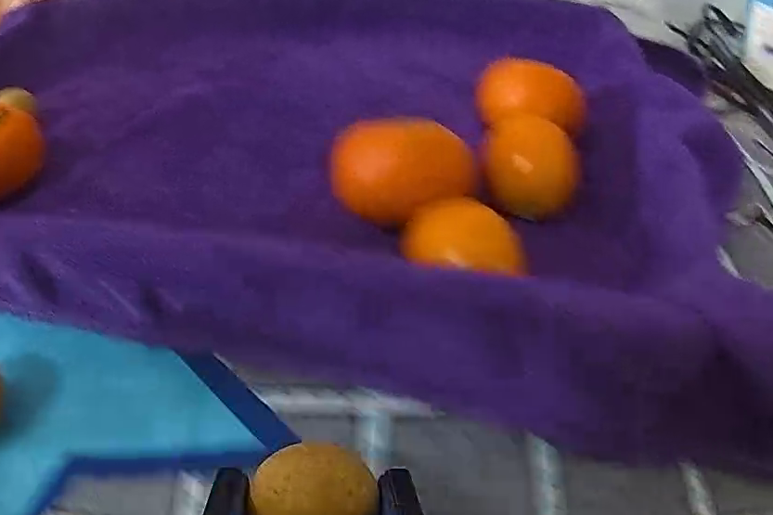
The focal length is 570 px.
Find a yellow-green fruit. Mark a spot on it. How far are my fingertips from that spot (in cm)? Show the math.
Where the fingertips would meet: at (318, 497), depth ≈ 12.9 cm
Yellow-green fruit: at (314, 497), depth ≈ 10.4 cm
Forward = object depth - fingertip depth = 10.4 - 12.9 = -2.5 cm
Right of the fingertips ≈ -0.1 cm
Down from the fingertips ≈ -0.7 cm
Total distance = √(forward² + right² + down²) = √((-2.5)² + (-0.1)² + (-0.7)²) = 2.6 cm
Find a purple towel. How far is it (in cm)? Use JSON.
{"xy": [247, 66], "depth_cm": 25.3}
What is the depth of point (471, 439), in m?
0.135
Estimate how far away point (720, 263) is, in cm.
11.8
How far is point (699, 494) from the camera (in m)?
0.118
